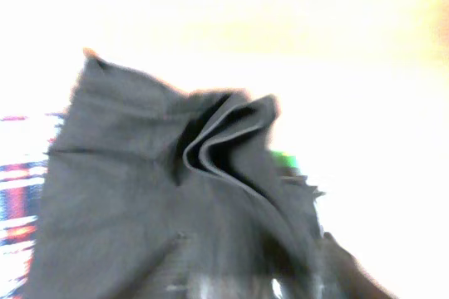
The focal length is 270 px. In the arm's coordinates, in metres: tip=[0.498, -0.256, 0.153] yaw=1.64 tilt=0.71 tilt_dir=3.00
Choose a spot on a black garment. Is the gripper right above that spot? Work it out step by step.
Black garment: at (140, 191)
Spot straight below the gripper: (222, 225)
Gap right in the image ≈ -0.078 m
Gap up in the image ≈ 0.030 m
Image right, in the arm's axes = (cos(yaw), sin(yaw)) = (cos(1.64), sin(1.64)) = (-0.069, 0.998)
Image up, in the arm's axes = (-sin(yaw), cos(yaw)) = (-0.998, -0.069)
Move = gap right * image right + gap up * image up = -0.078 * (-0.069, 0.998) + 0.030 * (-0.998, -0.069) = (-0.025, -0.080) m
Target = tip + move = (0.498, -0.256) + (-0.025, -0.080) = (0.473, -0.336) m
Distance to move = sqrt((-0.025)^2 + (-0.080)^2) = 0.084 m
Lined up (within 0.02 m)? 0.084 >= 0.02, so no
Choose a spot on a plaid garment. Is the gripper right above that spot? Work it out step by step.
Plaid garment: at (14, 191)
Spot straight below the gripper: (222, 225)
Gap right in the image ≈ -0.180 m
Gap up in the image ≈ 0.026 m
Image right, in the arm's axes = (cos(yaw), sin(yaw)) = (cos(1.64), sin(1.64)) = (-0.069, 0.998)
Image up, in the arm's axes = (-sin(yaw), cos(yaw)) = (-0.998, -0.069)
Move = gap right * image right + gap up * image up = -0.180 * (-0.069, 0.998) + 0.026 * (-0.998, -0.069) = (-0.014, -0.181) m
Target = tip + move = (0.498, -0.256) + (-0.014, -0.181) = (0.484, -0.437) m
Distance to move = sqrt((-0.014)^2 + (-0.181)^2) = 0.182 m
Lined up (within 0.02 m)? 0.182 >= 0.02, so no
